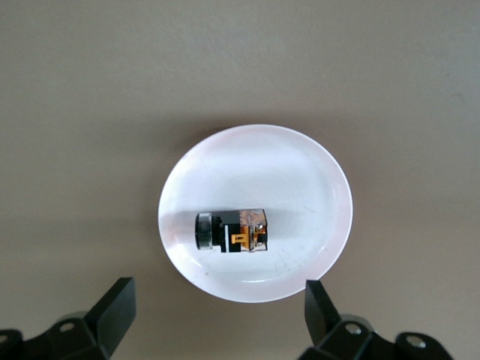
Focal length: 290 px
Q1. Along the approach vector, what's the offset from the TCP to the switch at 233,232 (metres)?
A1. 0.097 meters

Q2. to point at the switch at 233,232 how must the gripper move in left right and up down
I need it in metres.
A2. right by 0.004 meters / up by 0.003 meters

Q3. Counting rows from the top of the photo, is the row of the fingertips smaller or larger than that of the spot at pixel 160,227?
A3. larger

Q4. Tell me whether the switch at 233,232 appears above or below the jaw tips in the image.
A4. above

